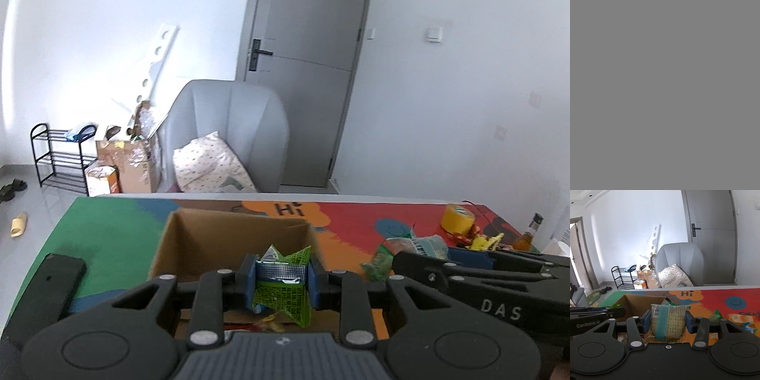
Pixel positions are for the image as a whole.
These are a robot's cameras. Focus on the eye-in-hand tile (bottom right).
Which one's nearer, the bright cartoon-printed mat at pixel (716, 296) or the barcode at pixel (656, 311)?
the barcode
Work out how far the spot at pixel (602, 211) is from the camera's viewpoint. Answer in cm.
around 177.2 cm
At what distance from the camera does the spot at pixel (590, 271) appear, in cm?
around 238.5 cm
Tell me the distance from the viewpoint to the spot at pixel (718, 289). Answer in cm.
around 47.1 cm
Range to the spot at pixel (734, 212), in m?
around 1.230 m
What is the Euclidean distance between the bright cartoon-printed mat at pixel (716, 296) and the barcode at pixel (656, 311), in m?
around 0.378 m
